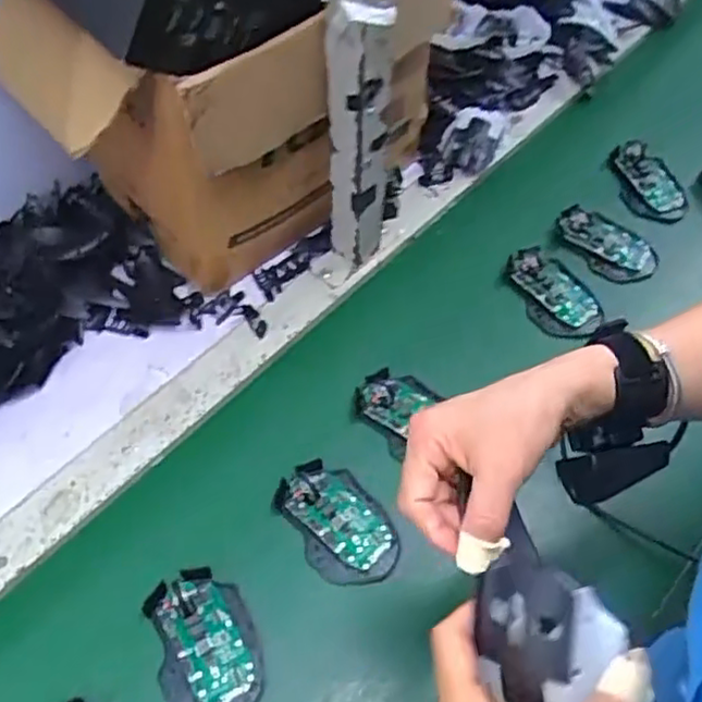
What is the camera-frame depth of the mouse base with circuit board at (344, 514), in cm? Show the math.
Edges: (303, 463), (379, 582)
True size across the view: about 11.8 cm
Apparent size = sqrt((379 - 303)^2 + (582 - 463)^2) = 141 px
Focal length: about 740 px
Distance = focal length * true size / apparent size = 740 * 11.8 / 141 = 61.9 cm
